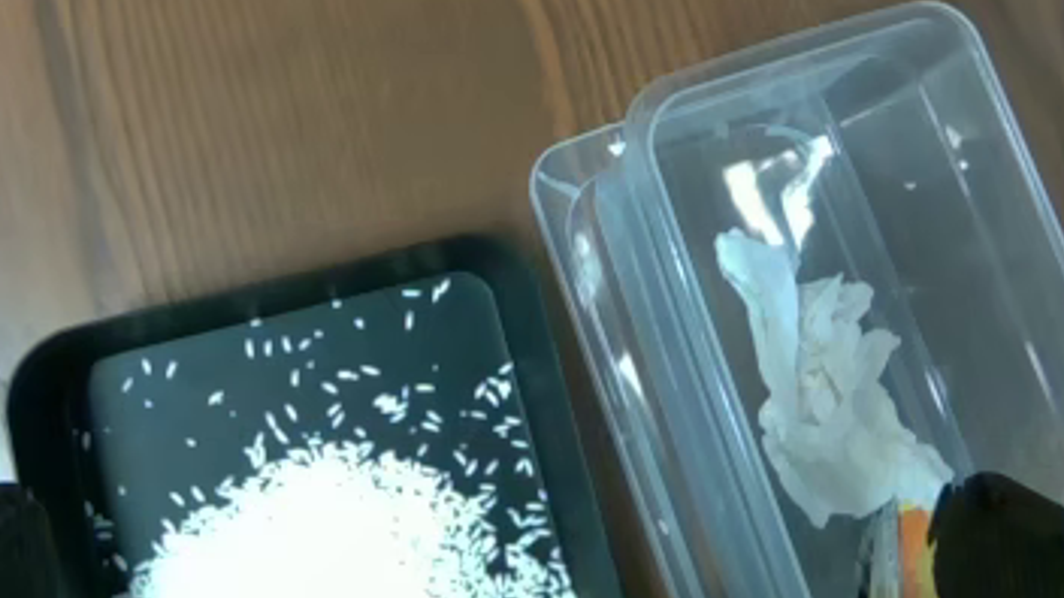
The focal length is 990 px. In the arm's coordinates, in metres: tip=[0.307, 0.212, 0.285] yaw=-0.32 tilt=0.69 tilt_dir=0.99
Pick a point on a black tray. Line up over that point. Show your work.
Black tray: pixel (68, 400)
Where the gripper would land: (326, 425)
Gap right in the picture ≈ -0.095 m
Gap up in the picture ≈ 0.008 m
Picture right, in the arm's axes = (cos(yaw), sin(yaw)) = (cos(-0.32), sin(-0.32)) = (0.949, -0.315)
Picture up, in the arm's axes = (-sin(yaw), cos(yaw)) = (0.315, 0.949)
Move = gap right × picture right + gap up × picture up = -0.095 × (0.949, -0.315) + 0.008 × (0.315, 0.949) = (-0.088, 0.038) m
Goal = tip + move = (0.307, 0.212) + (-0.088, 0.038) = (0.219, 0.250) m
Distance to move = √((-0.088)² + 0.038²) = 0.096 m
Lined up before moving (within 0.02 m)? 0.096 ≥ 0.02, so no
